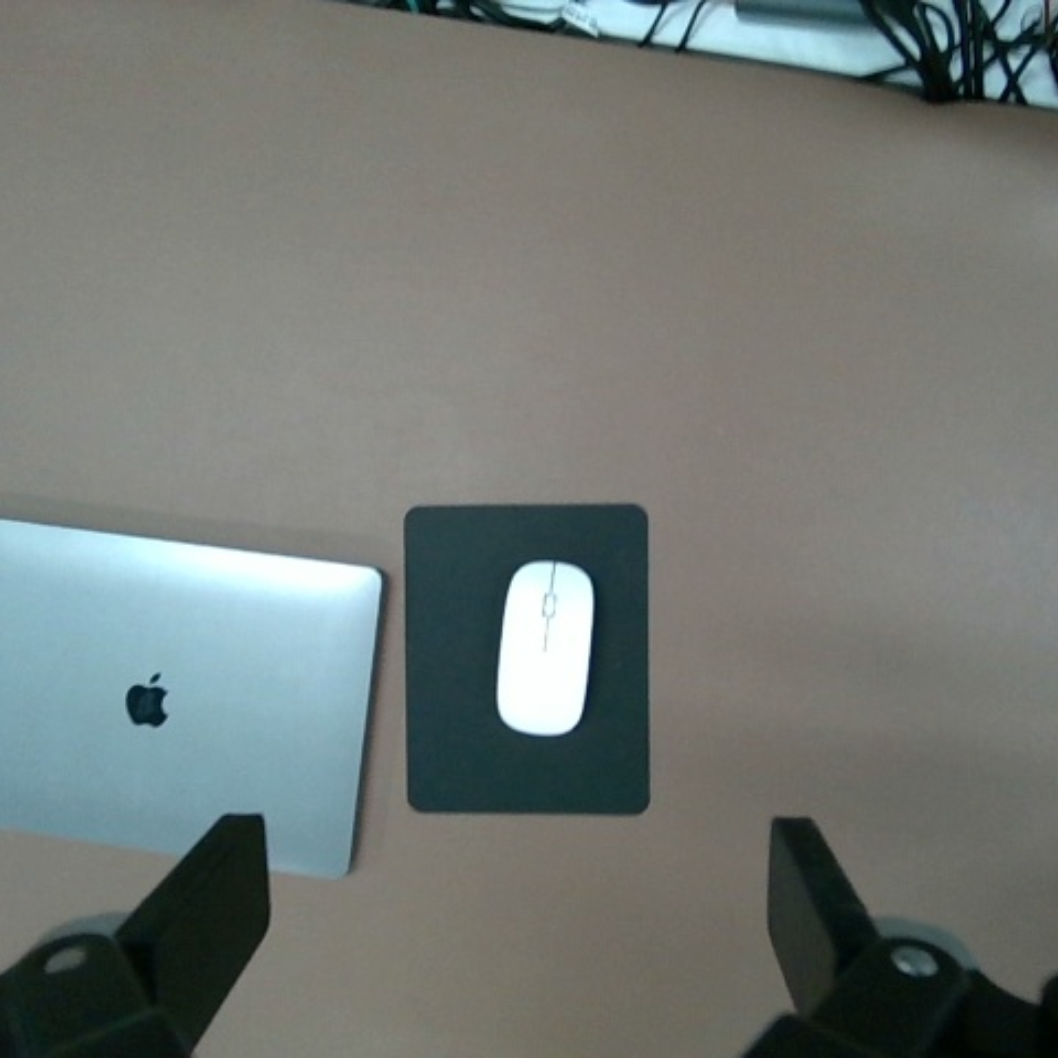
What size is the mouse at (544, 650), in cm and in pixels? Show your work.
Physical span ≈ 11.5 cm
Edge pixels: (538, 735), (552, 560)
Span in the image = √((552 − 538)² + (735 − 560)²) = 176 px
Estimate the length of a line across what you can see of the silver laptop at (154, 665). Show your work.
Physical span ≈ 20.8 cm
Edge pixels: (131, 844), (170, 543)
Span in the image = √((170 − 131)² + (844 − 543)²) = 304 px
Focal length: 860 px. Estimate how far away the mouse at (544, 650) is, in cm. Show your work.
Distance from the camera = focal length × physical span ÷ span in the image = 860 × 11.5 ÷ 176 = 56.2 cm
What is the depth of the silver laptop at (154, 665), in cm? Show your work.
Distance from the camera = focal length × physical span ÷ span in the image = 860 × 20.8 ÷ 304 = 58.8 cm
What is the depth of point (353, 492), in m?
0.578
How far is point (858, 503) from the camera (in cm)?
56.8
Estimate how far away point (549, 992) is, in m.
0.574
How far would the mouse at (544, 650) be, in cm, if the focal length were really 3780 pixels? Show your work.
Distance from the camera = focal length × physical span ÷ span in the image = 3780 × 11.5 ÷ 176 = 247.0 cm
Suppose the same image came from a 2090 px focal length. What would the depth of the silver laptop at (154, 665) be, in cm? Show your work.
Distance from the camera = focal length × physical span ÷ span in the image = 2090 × 20.8 ÷ 304 = 143.0 cm
